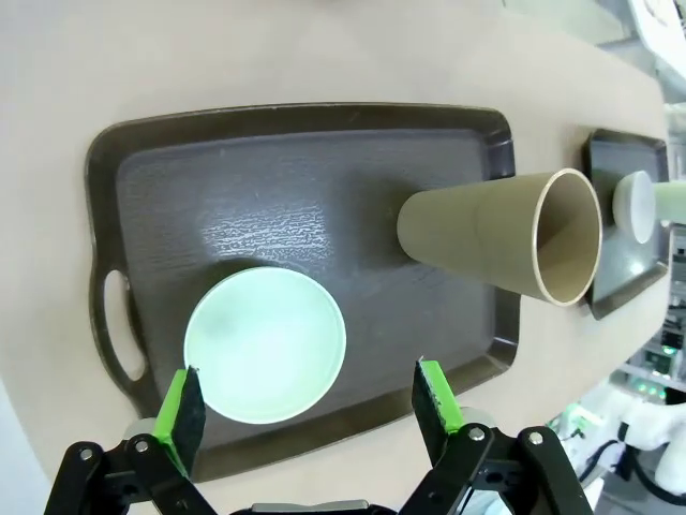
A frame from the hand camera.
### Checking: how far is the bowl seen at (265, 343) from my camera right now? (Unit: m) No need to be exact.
0.30 m

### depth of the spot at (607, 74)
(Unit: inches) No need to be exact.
20 in

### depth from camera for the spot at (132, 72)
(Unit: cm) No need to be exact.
25 cm

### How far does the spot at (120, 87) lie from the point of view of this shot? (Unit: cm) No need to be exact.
25 cm

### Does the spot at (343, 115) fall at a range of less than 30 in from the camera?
yes

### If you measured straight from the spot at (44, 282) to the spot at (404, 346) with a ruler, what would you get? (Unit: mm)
326 mm

